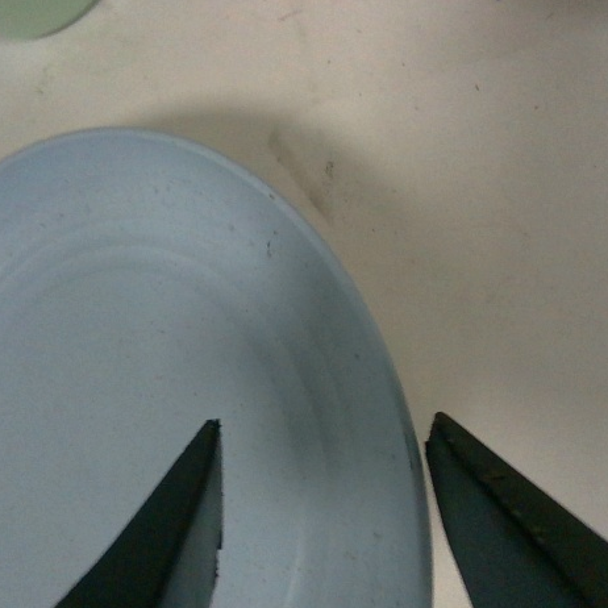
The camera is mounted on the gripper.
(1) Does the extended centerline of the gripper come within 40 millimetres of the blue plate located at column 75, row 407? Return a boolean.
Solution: false
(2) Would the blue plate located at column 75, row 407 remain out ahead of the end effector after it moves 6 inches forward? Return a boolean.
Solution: false
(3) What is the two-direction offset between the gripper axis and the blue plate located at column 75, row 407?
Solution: 76 millimetres left, then 59 millimetres down
